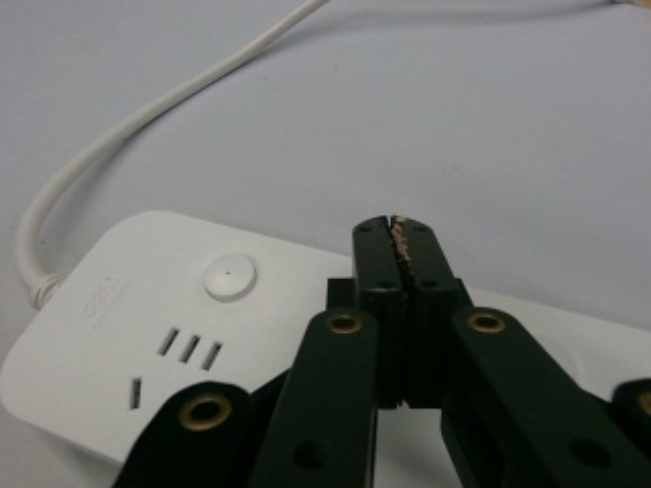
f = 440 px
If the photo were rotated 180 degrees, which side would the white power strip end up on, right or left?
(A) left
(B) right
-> (B)
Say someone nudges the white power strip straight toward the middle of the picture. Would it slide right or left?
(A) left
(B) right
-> (B)
